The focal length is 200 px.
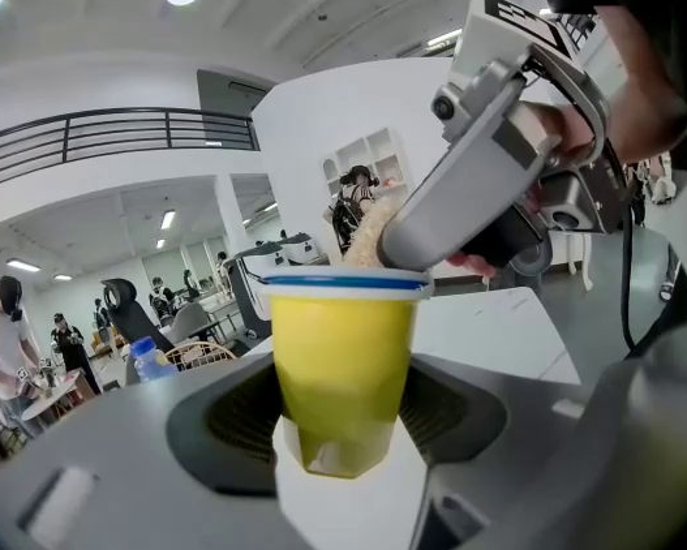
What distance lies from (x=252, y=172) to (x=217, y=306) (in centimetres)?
229.7

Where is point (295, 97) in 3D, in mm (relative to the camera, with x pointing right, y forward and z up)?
(-737, 2308, 2774)

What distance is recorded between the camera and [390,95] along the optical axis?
1721 millimetres

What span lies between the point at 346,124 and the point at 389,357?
9.305 feet

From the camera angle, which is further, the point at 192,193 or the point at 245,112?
the point at 245,112

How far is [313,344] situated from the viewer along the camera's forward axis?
0.068 m

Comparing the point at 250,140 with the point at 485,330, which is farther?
the point at 250,140

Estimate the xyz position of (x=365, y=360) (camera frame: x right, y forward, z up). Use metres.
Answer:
(0.008, 0.067, -0.030)

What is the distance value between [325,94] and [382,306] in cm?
323.3

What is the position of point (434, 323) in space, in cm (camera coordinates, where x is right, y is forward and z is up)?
(20.7, 42.3, -11.3)

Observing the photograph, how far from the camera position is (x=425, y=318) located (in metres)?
0.456

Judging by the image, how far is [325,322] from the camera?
0.067 m

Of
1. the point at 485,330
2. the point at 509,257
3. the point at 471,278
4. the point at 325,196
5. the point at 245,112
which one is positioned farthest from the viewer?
the point at 245,112

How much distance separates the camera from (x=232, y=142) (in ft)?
9.278

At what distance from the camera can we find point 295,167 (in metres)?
2.733

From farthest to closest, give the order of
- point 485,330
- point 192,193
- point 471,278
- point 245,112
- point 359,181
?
1. point 245,112
2. point 192,193
3. point 471,278
4. point 359,181
5. point 485,330

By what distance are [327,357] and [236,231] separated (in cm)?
319.1

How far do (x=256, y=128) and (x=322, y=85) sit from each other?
1.651 meters

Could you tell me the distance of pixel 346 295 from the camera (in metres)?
0.065

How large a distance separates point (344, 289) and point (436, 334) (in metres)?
0.394

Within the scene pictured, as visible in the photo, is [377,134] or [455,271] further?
[455,271]

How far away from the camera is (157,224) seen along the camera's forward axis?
3.452m

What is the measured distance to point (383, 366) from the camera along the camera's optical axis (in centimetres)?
6.9
